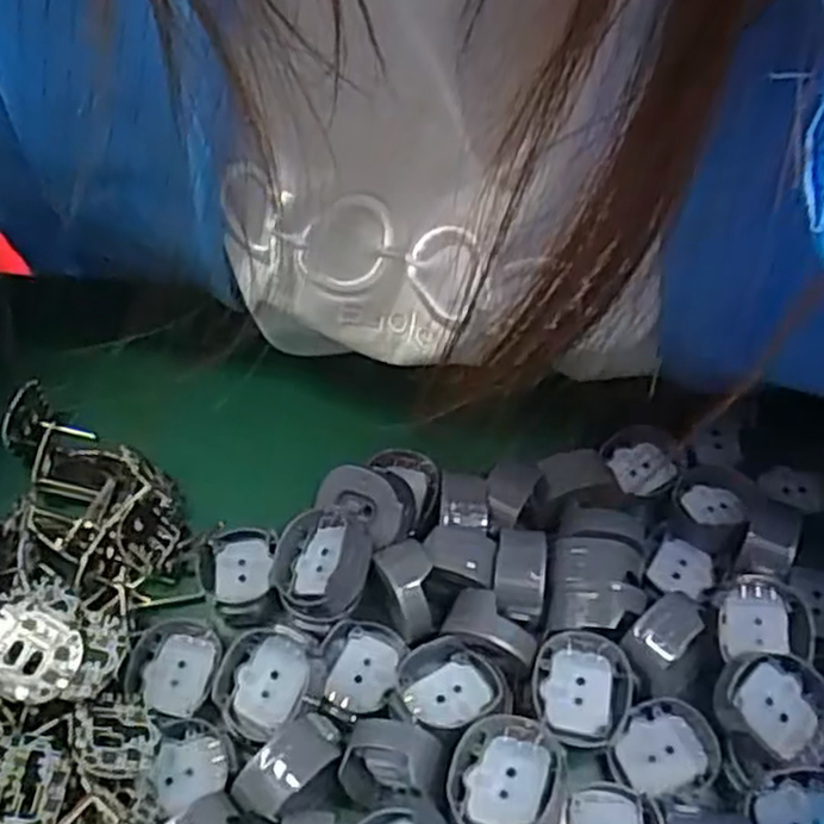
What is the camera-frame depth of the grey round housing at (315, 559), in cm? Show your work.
Edges: (321, 509), (321, 624)
Actual span across the line of sight ~ 3.4 cm
Span in the image = 624 - 509 = 115 px
Focal length ~ 850 px
Distance from the camera = focal length * actual span / span in the image = 850 * 3.4 / 115 = 25.1 cm
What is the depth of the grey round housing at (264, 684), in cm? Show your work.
Edges: (286, 627), (240, 737)
Actual span across the line of sight ~ 3.2 cm
Span in the image = sqrt((286 - 240)**2 + (737 - 627)**2) = 119 px
Distance from the camera = focal length * actual span / span in the image = 850 * 3.2 / 119 = 22.9 cm
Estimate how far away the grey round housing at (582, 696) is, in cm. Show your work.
Edges: (582, 631), (582, 748)
Actual span across the line of sight ~ 3.1 cm
Span in the image = 748 - 631 = 117 px
Distance from the camera = focal length * actual span / span in the image = 850 * 3.1 / 117 = 22.5 cm
